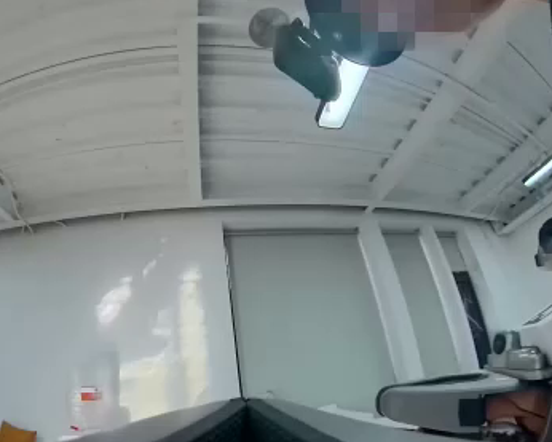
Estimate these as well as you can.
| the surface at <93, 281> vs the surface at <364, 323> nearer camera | the surface at <93, 281> |
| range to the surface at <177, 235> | 2.1 metres |
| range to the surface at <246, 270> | 2.2 metres |
